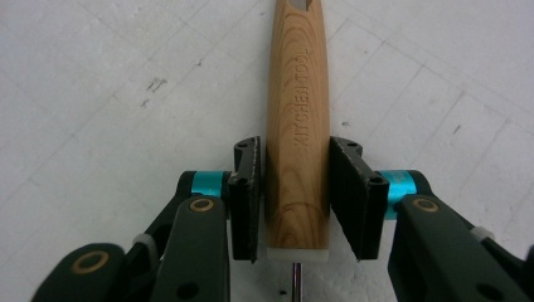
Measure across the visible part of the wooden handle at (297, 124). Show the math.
Actual size ≈ 2.0 cm
Opposite edges: (268, 124), (328, 124)
Apparent size = 328 - 268 = 60 px
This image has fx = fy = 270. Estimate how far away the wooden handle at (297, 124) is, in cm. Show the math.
Distance from the camera = focal length * actual size / apparent size = 270 * 2.0 / 60 = 9.0 cm
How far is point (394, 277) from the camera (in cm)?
7.0
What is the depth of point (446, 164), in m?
0.10
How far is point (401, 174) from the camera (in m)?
0.08
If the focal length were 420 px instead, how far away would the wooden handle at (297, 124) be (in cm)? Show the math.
Distance from the camera = focal length * actual size / apparent size = 420 * 2.0 / 60 = 14.0 cm
